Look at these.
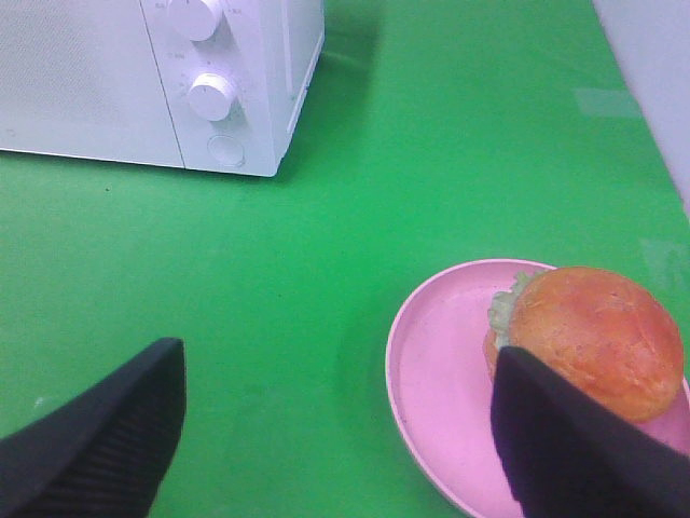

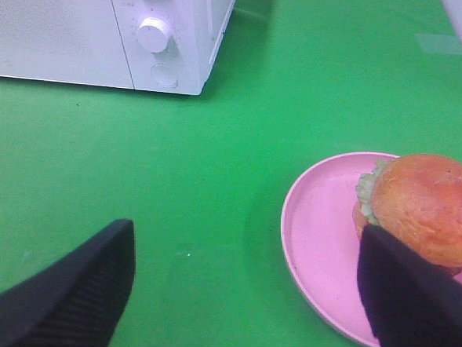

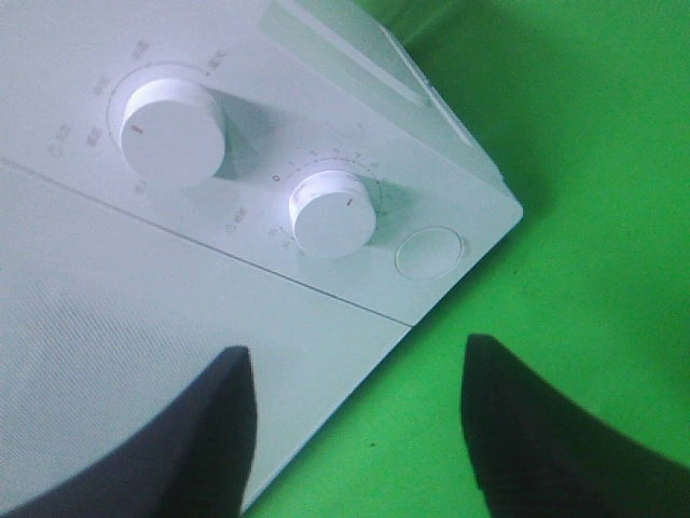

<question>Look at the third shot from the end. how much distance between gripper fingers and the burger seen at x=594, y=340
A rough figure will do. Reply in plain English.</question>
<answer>About 252mm from the burger seen at x=594, y=340.</answer>
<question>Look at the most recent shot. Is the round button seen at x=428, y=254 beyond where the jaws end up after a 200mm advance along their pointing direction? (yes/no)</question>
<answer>No</answer>
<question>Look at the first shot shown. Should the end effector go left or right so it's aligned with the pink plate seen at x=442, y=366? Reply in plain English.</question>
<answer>From what I can see, right.</answer>
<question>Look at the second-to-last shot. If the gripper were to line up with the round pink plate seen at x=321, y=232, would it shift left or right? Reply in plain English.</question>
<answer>I'd say right.</answer>
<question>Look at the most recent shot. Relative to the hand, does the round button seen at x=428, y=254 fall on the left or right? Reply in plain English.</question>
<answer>I'd say right.</answer>
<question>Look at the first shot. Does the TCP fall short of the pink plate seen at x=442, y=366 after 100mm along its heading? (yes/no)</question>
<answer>Yes</answer>
